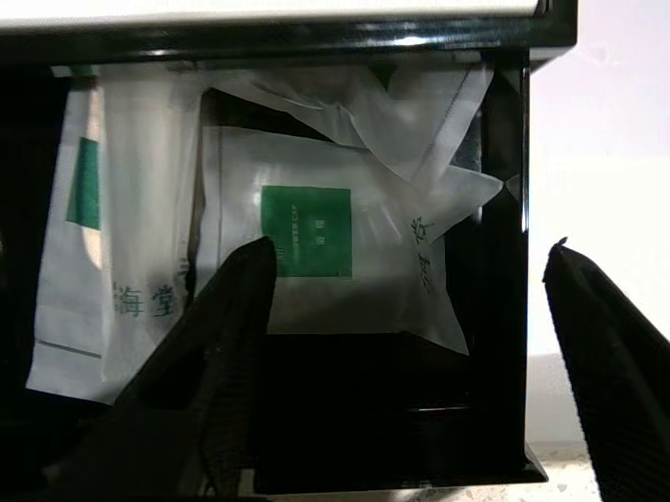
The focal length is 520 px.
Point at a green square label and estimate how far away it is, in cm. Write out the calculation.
Location: (306, 212)
Endpoints: (262, 231), (351, 231)
Apparent size = 351 - 262 = 89 px
True size ≈ 2.9 cm
Depth = focal length × true size / apparent size = 520 × 2.9 / 89 = 16.9 cm
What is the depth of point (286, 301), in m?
0.17
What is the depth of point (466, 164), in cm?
16.8
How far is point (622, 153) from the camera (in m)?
0.33
